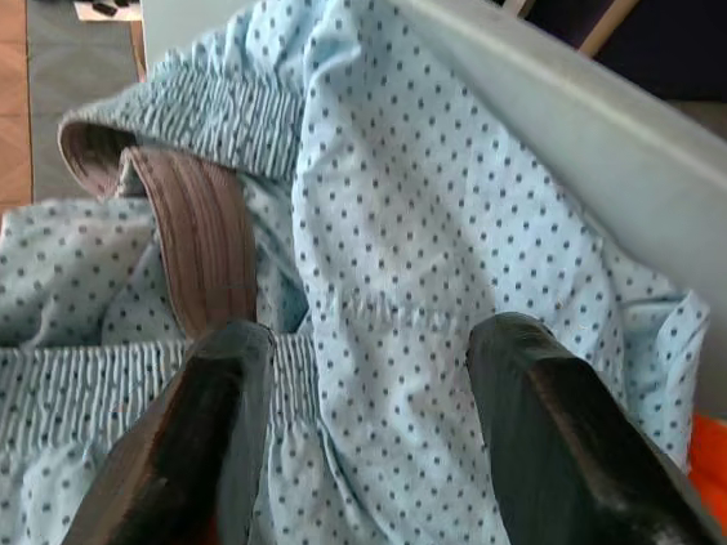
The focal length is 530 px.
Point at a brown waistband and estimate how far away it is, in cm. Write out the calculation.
Location: (204, 251)
Opposite edges: (161, 245), (249, 215)
Span in the image = sqrt((249 - 161)^2 + (245 - 215)^2) = 93 px
Actual span: about 3.0 cm
Distance from the camera = focal length * actual span / span in the image = 530 * 3.0 / 93 = 17.1 cm
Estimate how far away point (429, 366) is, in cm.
15.9
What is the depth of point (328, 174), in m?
0.157
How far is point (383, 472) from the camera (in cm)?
15.7
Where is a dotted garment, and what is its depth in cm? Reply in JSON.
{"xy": [433, 258], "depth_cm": 16.3}
